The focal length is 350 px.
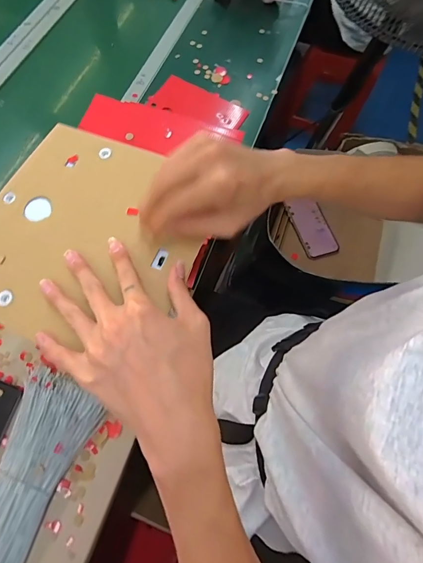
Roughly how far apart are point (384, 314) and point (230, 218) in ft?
0.491

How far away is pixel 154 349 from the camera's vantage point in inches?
9.60

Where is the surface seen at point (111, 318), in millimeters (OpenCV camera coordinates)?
(-74, 25, 253)

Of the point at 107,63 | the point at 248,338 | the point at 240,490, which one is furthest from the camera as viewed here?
the point at 107,63

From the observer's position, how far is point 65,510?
0.543m

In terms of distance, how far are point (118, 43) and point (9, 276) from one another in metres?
0.953

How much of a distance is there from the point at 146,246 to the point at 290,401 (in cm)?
20.0

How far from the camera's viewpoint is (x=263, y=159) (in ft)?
0.991

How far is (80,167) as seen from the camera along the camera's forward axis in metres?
0.349

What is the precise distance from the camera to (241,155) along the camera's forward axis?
0.283 m

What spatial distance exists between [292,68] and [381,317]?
1.890 meters

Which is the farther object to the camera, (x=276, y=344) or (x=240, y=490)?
(x=276, y=344)

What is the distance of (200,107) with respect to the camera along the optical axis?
81.1 centimetres

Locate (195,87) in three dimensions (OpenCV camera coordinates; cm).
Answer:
(-4.2, -49.3, 82.6)

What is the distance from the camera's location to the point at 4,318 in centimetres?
29.2

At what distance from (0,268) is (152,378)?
0.185 meters

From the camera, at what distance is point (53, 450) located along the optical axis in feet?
1.755

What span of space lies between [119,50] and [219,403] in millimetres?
1008

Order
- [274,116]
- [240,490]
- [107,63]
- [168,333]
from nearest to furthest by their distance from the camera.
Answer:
[168,333], [240,490], [107,63], [274,116]

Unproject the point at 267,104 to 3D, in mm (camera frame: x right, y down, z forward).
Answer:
(132, -437, 832)

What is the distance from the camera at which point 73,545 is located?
21.03 inches

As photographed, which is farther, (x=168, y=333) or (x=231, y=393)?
(x=231, y=393)

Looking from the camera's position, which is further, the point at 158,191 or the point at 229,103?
the point at 229,103
